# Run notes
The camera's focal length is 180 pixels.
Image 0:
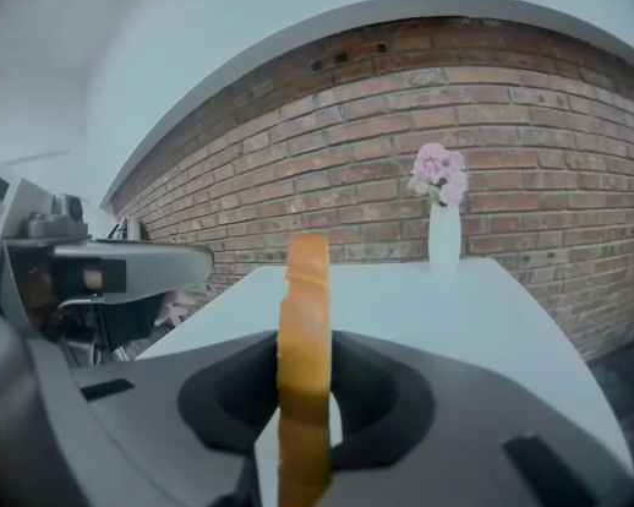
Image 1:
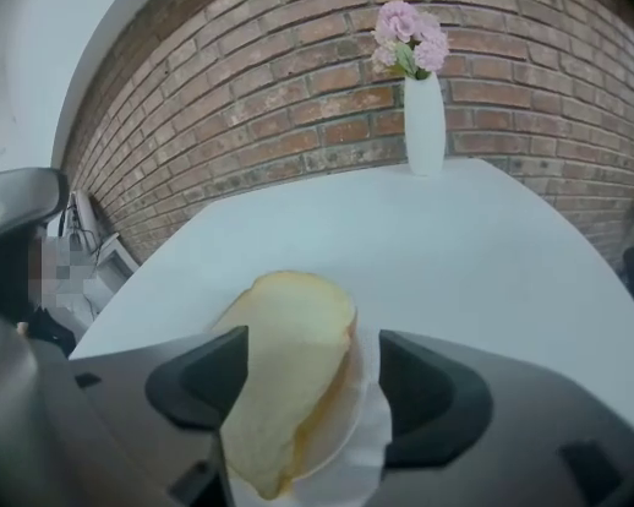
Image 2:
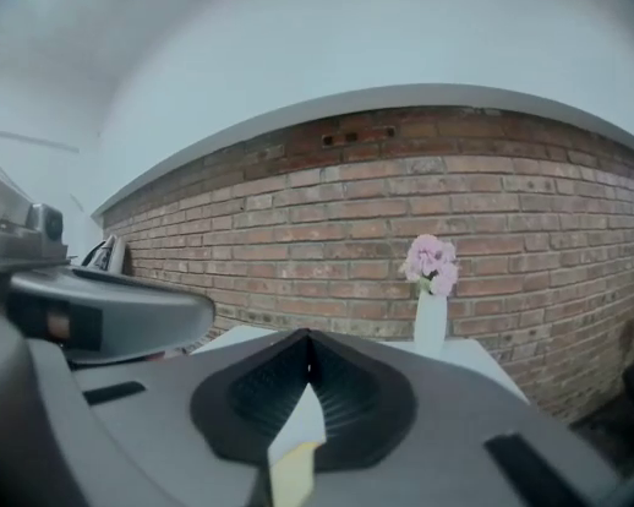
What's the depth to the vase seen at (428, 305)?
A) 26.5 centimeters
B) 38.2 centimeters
B)
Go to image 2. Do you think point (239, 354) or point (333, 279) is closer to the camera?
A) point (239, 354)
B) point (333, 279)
A)
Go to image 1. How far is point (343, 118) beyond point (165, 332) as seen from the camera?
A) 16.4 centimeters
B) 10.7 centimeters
A)
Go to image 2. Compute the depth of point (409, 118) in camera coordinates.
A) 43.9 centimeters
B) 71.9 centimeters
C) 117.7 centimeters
A)
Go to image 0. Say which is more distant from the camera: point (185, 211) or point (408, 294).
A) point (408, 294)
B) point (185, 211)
B)
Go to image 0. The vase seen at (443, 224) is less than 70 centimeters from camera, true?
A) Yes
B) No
A)
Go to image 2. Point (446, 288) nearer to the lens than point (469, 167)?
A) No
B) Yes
B)
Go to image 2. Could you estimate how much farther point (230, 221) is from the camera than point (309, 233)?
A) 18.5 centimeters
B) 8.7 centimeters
B)
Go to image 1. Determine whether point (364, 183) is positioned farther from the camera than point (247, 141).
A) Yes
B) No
B)
